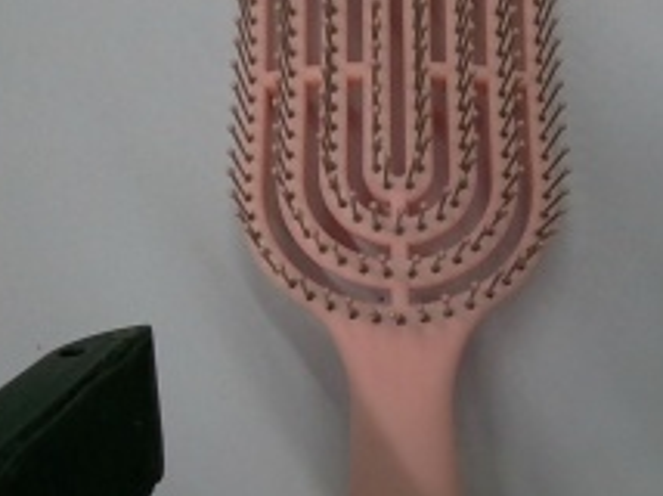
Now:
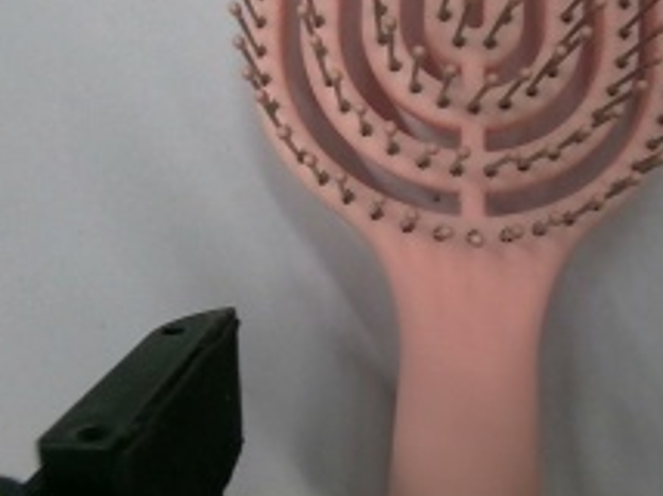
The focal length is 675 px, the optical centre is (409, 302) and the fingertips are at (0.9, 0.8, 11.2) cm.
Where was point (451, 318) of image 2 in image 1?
[391, 387]
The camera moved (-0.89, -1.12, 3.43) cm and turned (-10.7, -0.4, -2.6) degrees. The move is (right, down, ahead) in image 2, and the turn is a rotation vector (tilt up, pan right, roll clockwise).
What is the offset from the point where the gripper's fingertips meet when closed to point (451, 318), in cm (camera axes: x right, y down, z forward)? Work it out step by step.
Match in image 1: (391, 387)
Lens distortion: small
Corrected for the turn = (391, 387) rotated by (10.7, 0.4, 2.6) degrees = (395, 260)
Parallax in y = 260 - 318 = -58 px
Pixels from centre = 260 - 302 = -42 px
Depth = (focal length · move down - pixels from centre · move ahead) / parallax = (675 · (-1.12) - (-42) · 3.43) / (-58) = (-756 - (-144.06)) / (-58) = -611.94 / (-58) = 10.6 cm
Right of the camera = (x - centre x) · depth / focal length = (451 - 409) · 10.6 / 675 = 0.7 cm
Down from the camera = (y - centre y) · depth / focal length = (318 - 302) · 10.6 / 675 = 0.3 cm
From the fingertips = (right, down, depth) - fingertips = (0.7, 0.3, 10.6) - (0.9, 0.8, 11.2) = (-0.2, -0.5, -0.6) cm
Between the fingers? yes
